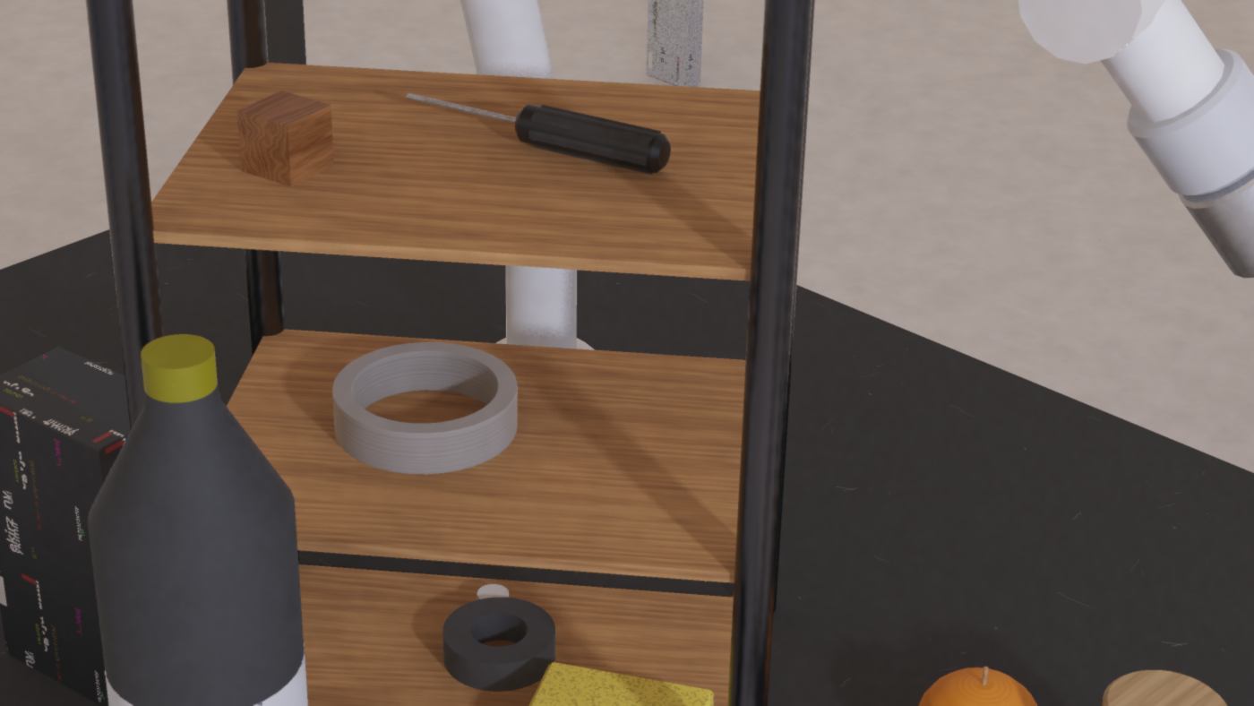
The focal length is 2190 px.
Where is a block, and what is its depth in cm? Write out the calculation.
Location: (286, 138)
Endpoints: (239, 141), (331, 136)
Span in the image = √((331 − 239)² + (141 − 136)²) = 92 px
Actual span ≈ 4.3 cm
Distance from the camera = focal length × actual span ÷ span in the image = 2190 × 4.3 ÷ 92 = 102.4 cm
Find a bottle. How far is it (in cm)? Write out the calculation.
Location: (195, 551)
Endpoints: (89, 529), (294, 516)
Span in the image = √((294 − 89)² + (529 − 516)²) = 205 px
Actual span ≈ 8.6 cm
Distance from the camera = focal length × actual span ÷ span in the image = 2190 × 8.6 ÷ 205 = 91.9 cm
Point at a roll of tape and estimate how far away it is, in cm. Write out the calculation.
Location: (503, 660)
Endpoints: (443, 644), (554, 644)
Span in the image = 554 − 443 = 111 px
Actual span ≈ 6.2 cm
Distance from the camera = focal length × actual span ÷ span in the image = 2190 × 6.2 ÷ 111 = 122.3 cm
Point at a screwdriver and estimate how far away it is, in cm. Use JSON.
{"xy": [580, 135], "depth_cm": 104.3}
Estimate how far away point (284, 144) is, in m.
1.011
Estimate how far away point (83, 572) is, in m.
1.156
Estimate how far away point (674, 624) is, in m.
1.265
